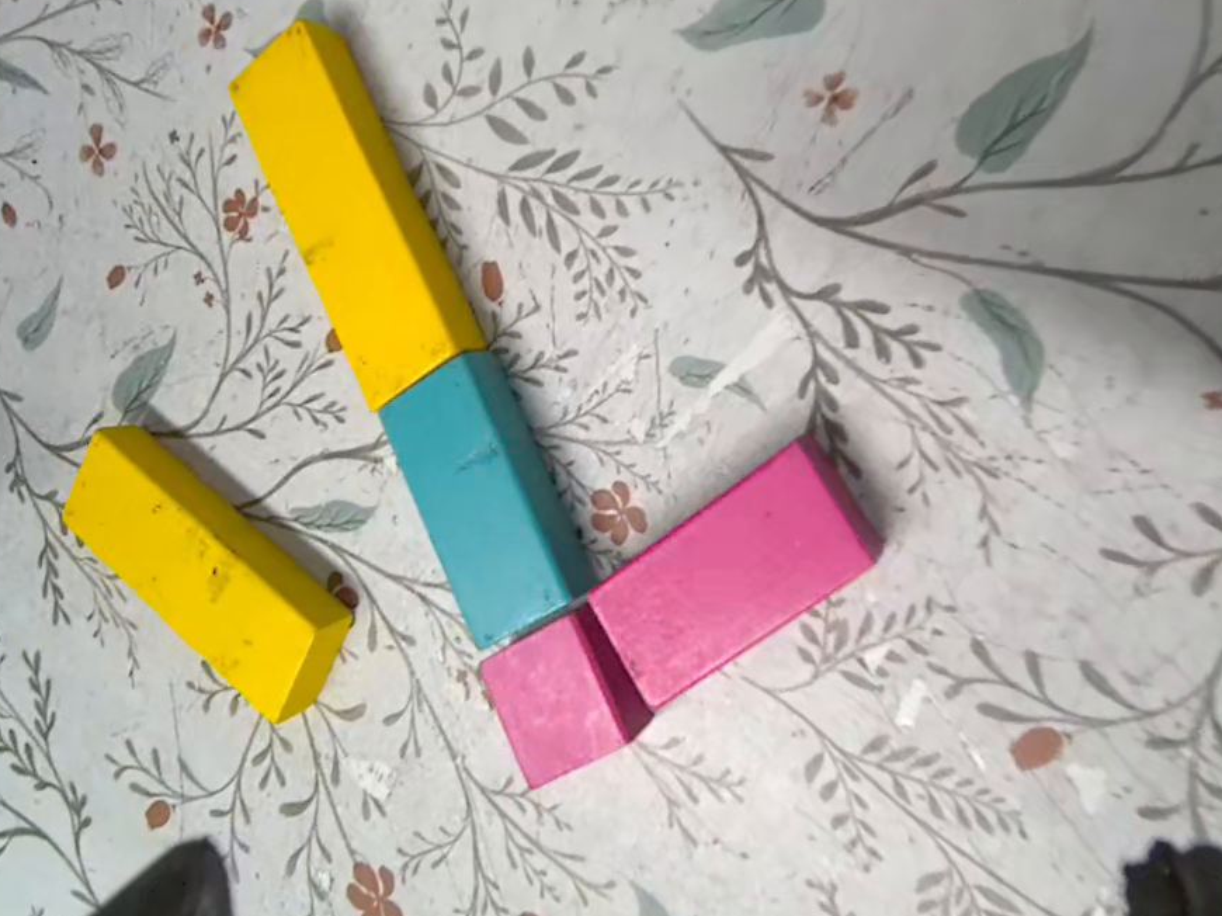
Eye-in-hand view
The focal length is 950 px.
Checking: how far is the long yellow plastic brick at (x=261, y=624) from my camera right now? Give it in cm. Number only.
25
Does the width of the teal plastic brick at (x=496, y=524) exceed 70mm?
Nope
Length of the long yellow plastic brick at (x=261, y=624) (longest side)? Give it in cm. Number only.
9
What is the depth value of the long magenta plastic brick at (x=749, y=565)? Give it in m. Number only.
0.20
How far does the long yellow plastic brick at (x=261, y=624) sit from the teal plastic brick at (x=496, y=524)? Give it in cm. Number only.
8
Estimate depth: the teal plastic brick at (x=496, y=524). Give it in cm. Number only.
22
